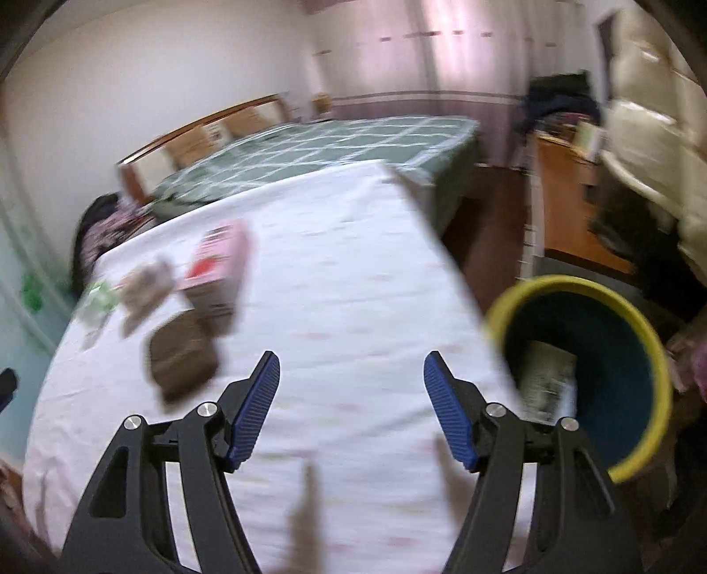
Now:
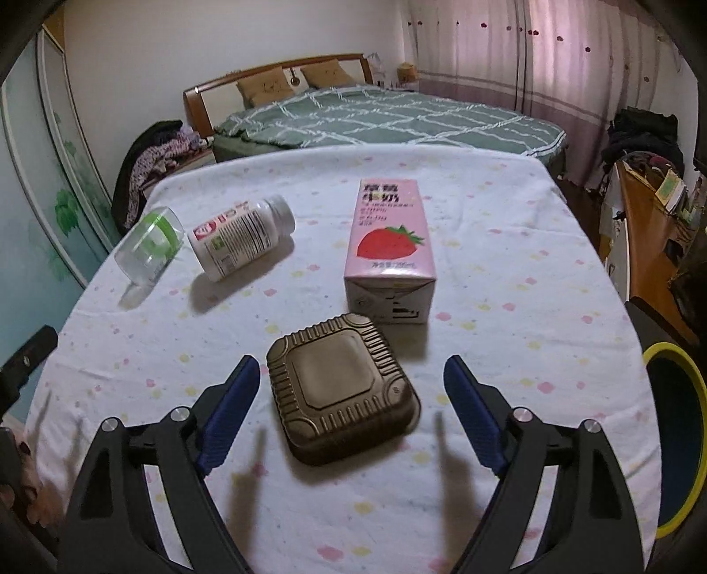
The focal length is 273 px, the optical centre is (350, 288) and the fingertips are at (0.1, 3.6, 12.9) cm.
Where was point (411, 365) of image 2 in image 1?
[227, 338]
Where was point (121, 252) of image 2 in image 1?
[76, 315]
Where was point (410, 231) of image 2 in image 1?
[224, 254]
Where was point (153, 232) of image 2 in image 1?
[97, 294]
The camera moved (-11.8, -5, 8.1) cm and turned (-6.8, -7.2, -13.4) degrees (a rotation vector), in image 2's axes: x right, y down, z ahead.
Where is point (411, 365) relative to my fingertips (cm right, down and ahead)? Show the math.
In image 1: (227, 338)
Lens distortion: too large to triangulate
Estimated depth ≈ 14.9 cm
Right of the camera ≈ 3.5 cm
Down from the camera ≈ 4.4 cm
Offset = (right, down, depth) - fingertips = (3.5, 4.4, 14.9) - (0.1, 3.6, 12.9) = (3.4, 0.8, 2.0) cm
Would closing now pinch that exact spot? no
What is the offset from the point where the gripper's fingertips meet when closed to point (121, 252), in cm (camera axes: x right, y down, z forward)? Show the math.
In image 1: (76, 315)
Lens distortion: too large to triangulate
Estimated depth ≈ 20.6 cm
Right of the camera ≈ -23.9 cm
Down from the camera ≈ -3.8 cm
Offset = (right, down, depth) - fingertips = (-23.9, -3.8, 20.6) - (0.1, 3.6, 12.9) = (-24.0, -7.4, 7.7) cm
Would closing now pinch that exact spot? no
